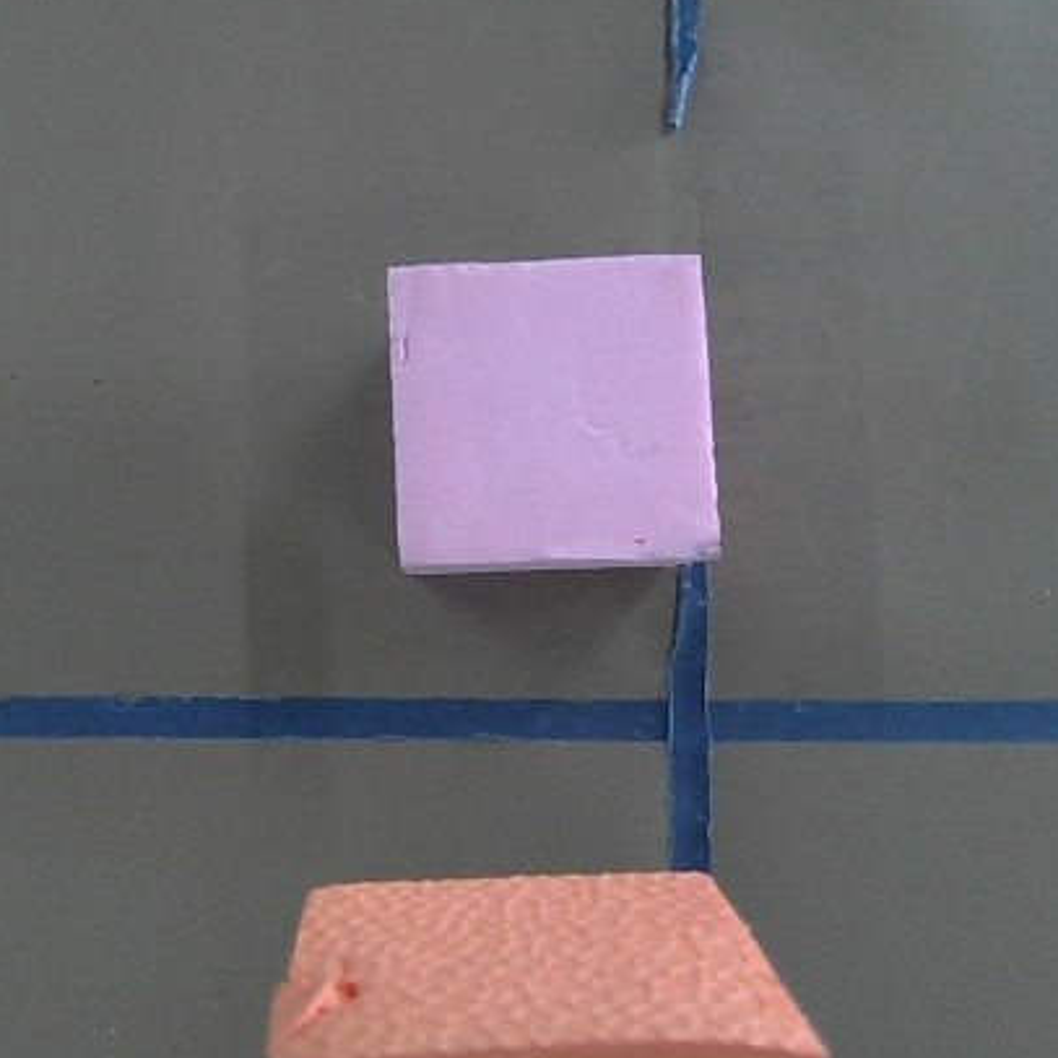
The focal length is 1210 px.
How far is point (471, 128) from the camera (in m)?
0.301
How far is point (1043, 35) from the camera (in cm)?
30.4
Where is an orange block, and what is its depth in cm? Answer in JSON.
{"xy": [549, 994], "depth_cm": 11.7}
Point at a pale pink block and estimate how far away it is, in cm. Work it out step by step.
Pixel: (554, 409)
Edge pixels: (394, 421), (711, 408)
Size in the image = √((711 − 394)² + (421 − 408)²) = 317 px
Physical size ≈ 6.2 cm
Depth = focal length × physical size ÷ size in the image = 1210 × 6.2 ÷ 317 = 23.7 cm
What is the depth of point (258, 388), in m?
0.294
